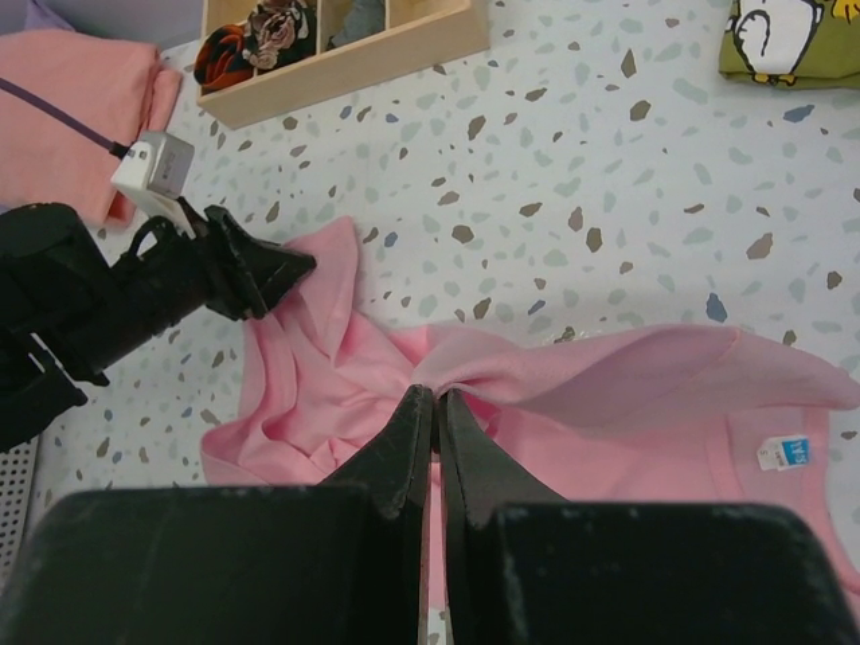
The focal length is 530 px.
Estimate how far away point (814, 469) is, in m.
0.33
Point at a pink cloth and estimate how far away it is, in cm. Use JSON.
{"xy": [327, 383], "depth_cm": 47.1}
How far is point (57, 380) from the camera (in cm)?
34.7
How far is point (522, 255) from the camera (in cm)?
43.8
